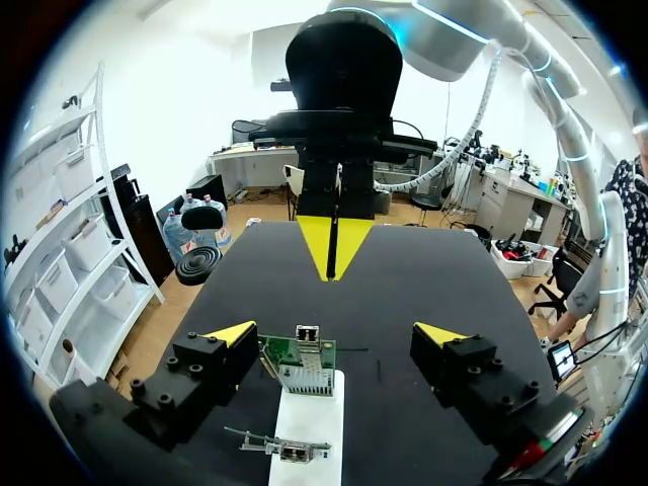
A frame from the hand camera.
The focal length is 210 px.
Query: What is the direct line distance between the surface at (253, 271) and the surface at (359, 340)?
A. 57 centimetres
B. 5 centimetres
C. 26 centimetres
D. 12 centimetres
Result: C. 26 centimetres
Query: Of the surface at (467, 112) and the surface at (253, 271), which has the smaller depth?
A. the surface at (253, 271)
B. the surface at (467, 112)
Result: A. the surface at (253, 271)
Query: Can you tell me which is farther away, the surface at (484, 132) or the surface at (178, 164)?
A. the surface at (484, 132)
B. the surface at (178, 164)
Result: A. the surface at (484, 132)
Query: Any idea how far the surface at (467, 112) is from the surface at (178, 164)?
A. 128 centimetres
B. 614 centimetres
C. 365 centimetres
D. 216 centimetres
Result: C. 365 centimetres
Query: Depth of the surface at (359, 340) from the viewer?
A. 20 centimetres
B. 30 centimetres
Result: B. 30 centimetres
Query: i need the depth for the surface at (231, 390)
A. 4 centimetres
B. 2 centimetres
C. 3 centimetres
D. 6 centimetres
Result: D. 6 centimetres
